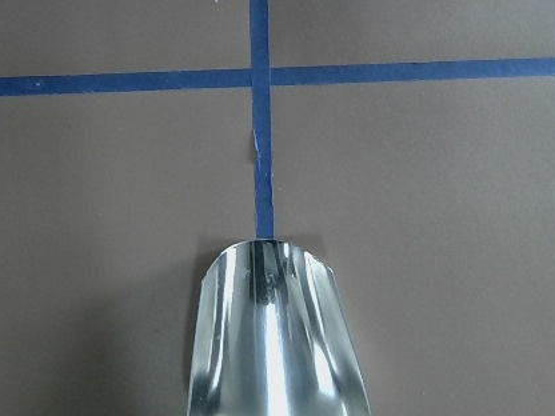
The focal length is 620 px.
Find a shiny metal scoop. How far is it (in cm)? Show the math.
Location: (278, 403)
Opposite edges: (192, 360), (355, 360)
Apparent size = 355 - 192 = 163 px
Physical size ≈ 8.7 cm
Distance from the camera = focal length · physical size / apparent size = 620 · 8.7 / 163 = 33.1 cm
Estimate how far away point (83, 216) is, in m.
0.335
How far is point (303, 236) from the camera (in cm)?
34.5
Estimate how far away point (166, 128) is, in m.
0.334
